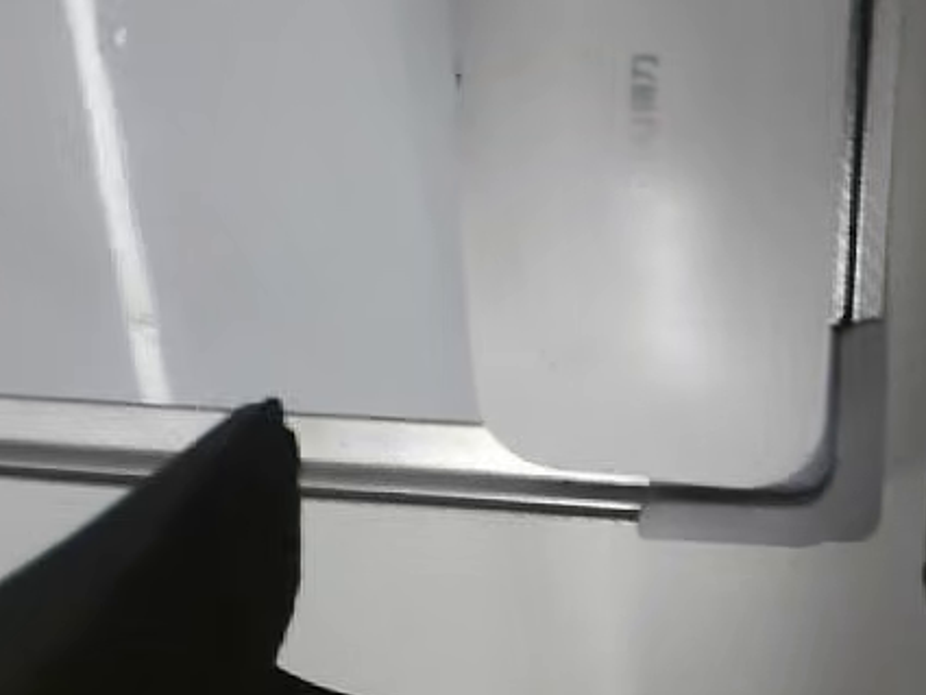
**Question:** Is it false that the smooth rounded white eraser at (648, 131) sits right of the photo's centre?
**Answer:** No.

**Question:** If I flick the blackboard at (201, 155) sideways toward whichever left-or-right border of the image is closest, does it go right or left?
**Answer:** Left.

